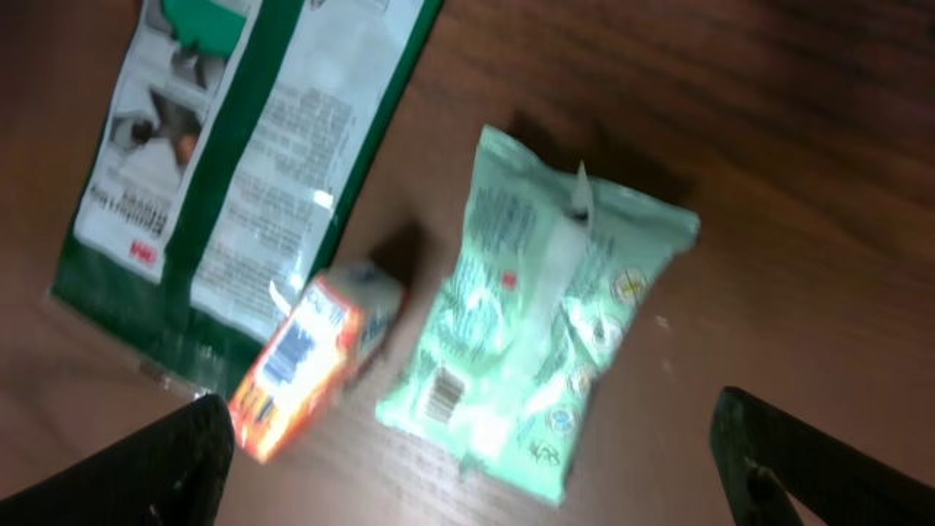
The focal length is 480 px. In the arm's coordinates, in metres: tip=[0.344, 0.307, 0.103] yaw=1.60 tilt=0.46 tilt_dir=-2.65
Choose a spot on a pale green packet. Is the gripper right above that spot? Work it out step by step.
Pale green packet: at (541, 336)
Where the gripper would land: (514, 349)
Error right in the picture ≈ 0.010 m
Error up in the picture ≈ 0.006 m
Picture right, in the arm's axes = (cos(yaw), sin(yaw)) = (cos(1.60), sin(1.60)) = (-0.029, 1.000)
Picture up, in the arm's axes = (-sin(yaw), cos(yaw)) = (-1.000, -0.029)
Move = error right × picture right + error up × picture up = 0.010 × (-0.029, 1.000) + 0.006 × (-1.000, -0.029) = (-0.006, 0.010) m
Goal = tip + move = (0.344, 0.307) + (-0.006, 0.010) = (0.338, 0.317) m
Length of the move = √((-0.006)² + 0.010²) = 0.012 m
Lined up (within 0.02 m)? 0.012 < 0.02, so yes
